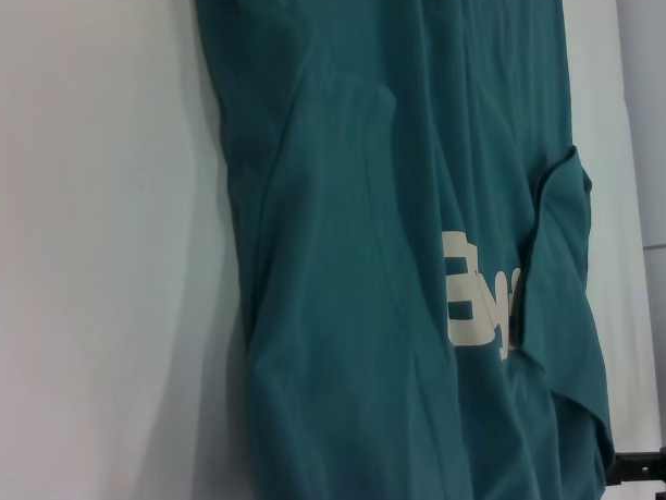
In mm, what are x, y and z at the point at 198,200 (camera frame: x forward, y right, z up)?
(186, -38, 14)

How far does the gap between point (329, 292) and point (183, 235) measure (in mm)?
53

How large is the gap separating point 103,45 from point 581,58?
2.027 ft

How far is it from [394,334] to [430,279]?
0.129ft

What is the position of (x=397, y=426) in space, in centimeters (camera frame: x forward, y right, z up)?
(23.7, 2.3, -6.3)

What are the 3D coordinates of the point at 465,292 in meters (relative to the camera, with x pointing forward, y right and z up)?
(0.307, 0.061, -0.020)

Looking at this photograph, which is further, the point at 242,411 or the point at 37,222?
the point at 242,411

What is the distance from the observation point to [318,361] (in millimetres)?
201

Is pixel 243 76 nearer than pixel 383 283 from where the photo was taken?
Yes

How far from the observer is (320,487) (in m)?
0.199

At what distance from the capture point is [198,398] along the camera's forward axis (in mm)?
177

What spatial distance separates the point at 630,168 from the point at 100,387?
0.849 metres

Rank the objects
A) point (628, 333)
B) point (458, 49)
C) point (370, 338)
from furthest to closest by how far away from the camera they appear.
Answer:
1. point (628, 333)
2. point (458, 49)
3. point (370, 338)

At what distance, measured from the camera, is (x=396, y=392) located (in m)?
0.243

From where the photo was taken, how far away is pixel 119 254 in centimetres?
16.0

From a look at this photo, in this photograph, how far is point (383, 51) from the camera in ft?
0.946

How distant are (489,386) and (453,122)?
0.129 m

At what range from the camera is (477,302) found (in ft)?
1.026

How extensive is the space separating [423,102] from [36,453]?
0.215 meters

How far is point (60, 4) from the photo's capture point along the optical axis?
0.155 metres

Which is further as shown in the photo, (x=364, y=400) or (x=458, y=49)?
(x=458, y=49)

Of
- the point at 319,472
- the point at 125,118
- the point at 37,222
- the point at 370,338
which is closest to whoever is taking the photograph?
the point at 37,222

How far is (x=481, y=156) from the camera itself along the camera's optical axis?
368mm
